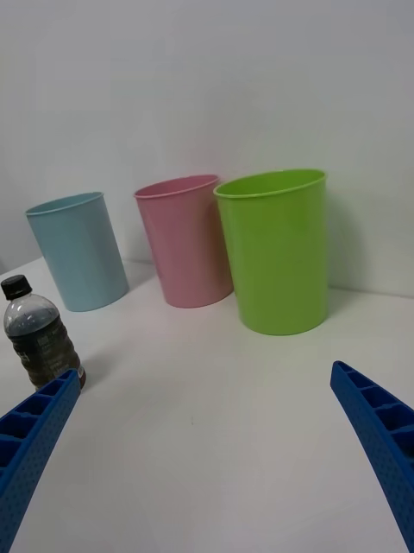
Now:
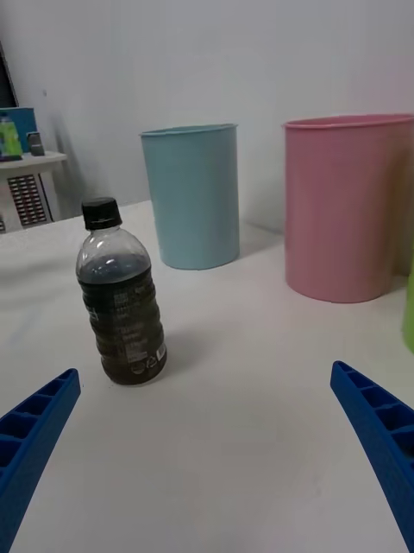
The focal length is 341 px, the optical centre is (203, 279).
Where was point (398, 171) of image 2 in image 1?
[212, 215]
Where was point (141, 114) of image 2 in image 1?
[17, 182]
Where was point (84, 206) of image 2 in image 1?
[2, 285]
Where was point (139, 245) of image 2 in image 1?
[48, 302]
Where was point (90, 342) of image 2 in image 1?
[22, 384]
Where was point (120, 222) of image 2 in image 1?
[30, 290]
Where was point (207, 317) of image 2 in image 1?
[110, 341]
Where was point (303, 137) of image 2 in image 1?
[147, 204]
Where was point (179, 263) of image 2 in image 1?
[81, 307]
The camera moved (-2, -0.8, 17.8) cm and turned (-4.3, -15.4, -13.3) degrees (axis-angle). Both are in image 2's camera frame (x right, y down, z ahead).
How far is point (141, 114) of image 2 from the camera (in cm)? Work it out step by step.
In image 1: (17, 182)
Lens distortion: small
Corrected for the turn = (17, 182) rotated by (4.3, 15.4, 13.3) degrees = (146, 136)
Disparity in y = 136 - 114 = 22 px
Pixels from centre = 136 - 279 = -143 px
Depth = (focal length * move down - pixels from centre * move ahead) / disparity = (341 * (-0.8) - (-143) * 17.8) / 22 = (-272.8 - (-2545.4)) / 22 = 2272.6 / 22 = 103.3 cm
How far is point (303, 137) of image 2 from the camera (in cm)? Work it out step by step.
In image 1: (147, 204)
Lens distortion: small
Corrected for the turn = (147, 204) rotated by (4.3, 15.4, 13.3) degrees = (260, 176)
Disparity in x = 260 - 303 = -43 px
Pixels from centre = 260 - 203 = 57 px
Depth = (focal length * move right - pixels from centre * move ahead) / disparity = (341 * (-2) - 57 * 17.8) / (-43) = (-682 - 1014.6) / (-43) = -1696.6 / (-43) = 39.5 cm
